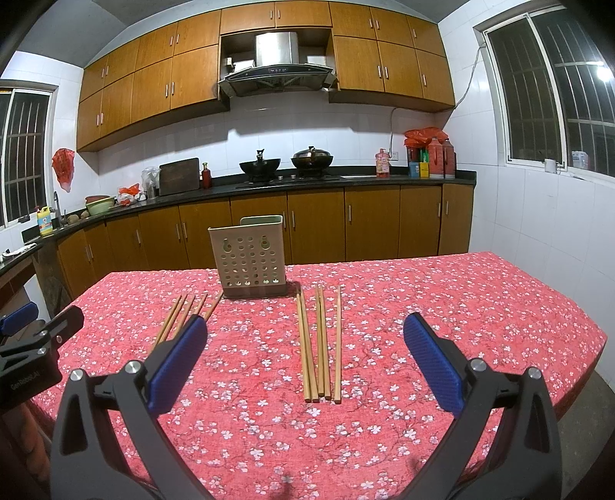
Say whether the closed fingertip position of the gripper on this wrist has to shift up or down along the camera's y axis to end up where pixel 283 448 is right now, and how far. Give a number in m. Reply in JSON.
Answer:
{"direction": "down", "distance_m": 0.151}

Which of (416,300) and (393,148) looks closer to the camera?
(416,300)

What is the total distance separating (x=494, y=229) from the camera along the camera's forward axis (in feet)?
4.64

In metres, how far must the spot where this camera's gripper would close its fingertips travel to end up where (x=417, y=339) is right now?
0.06

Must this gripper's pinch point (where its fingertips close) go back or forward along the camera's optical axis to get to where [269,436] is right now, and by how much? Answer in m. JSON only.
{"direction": "forward", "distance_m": 0.049}

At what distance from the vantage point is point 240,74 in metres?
1.31

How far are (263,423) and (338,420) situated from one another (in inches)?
3.05

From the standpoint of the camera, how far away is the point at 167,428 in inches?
6.62

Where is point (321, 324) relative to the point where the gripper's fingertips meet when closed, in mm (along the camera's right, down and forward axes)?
(22, 77, 224)

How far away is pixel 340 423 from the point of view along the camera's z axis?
193 mm

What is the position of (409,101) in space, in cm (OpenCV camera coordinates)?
(91.7, -132.8, 164.4)

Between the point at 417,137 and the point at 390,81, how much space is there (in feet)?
1.93

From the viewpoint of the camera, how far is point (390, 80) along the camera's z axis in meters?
1.46

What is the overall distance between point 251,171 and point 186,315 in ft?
4.75

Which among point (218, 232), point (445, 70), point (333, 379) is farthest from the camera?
point (445, 70)

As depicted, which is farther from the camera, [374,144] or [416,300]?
[374,144]

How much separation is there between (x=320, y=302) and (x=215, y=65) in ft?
6.25

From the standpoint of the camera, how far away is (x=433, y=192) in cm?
158.0

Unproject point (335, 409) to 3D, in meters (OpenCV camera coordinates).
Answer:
(0.031, 0.169, 0.210)

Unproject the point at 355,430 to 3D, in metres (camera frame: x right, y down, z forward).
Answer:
(0.048, 0.178, 0.182)

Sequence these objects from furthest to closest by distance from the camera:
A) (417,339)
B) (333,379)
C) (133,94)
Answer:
1. (133,94)
2. (333,379)
3. (417,339)

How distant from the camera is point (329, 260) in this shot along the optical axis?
1.68 metres

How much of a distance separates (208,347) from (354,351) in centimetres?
21.0

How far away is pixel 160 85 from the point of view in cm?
128.7

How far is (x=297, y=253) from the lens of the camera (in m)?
1.64

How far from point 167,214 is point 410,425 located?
173.5 centimetres
